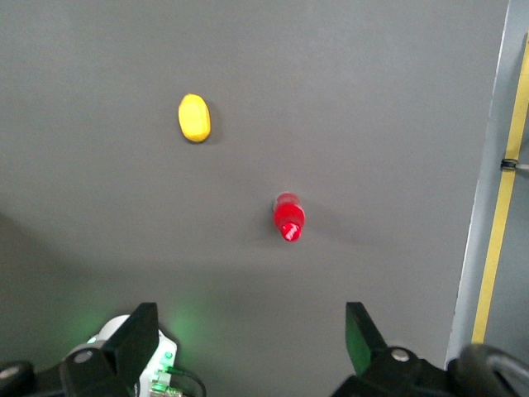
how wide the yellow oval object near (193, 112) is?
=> About 0.050 m
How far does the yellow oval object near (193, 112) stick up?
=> About 0.043 m
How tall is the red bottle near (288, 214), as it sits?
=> About 0.187 m
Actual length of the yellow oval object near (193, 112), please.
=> About 0.084 m
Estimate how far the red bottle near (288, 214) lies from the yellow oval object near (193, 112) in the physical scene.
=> About 0.246 m
